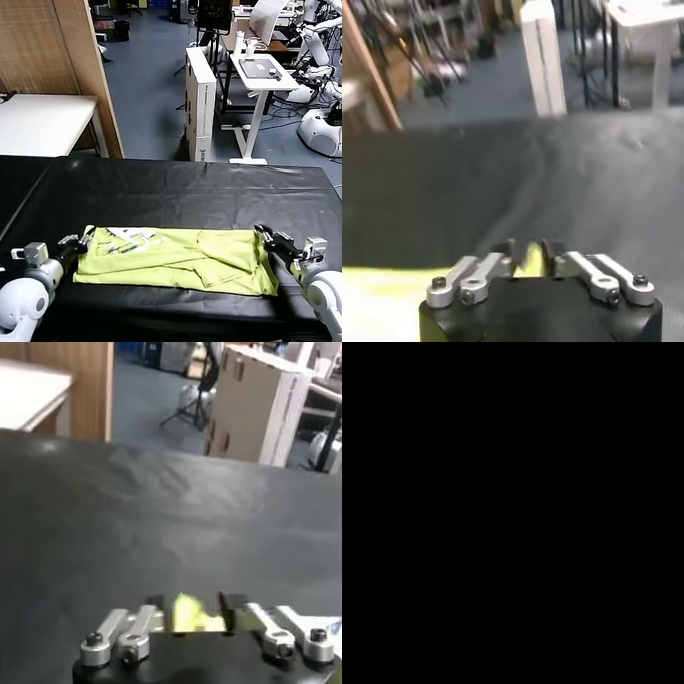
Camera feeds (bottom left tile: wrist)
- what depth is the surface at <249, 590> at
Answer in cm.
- 29.9 cm, roughly.
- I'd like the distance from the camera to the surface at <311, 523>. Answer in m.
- Maybe 0.418 m.
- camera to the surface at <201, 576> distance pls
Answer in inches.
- It's about 12.1 in away.
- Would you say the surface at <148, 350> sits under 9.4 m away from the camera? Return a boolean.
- True
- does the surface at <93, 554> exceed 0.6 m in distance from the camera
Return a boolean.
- False
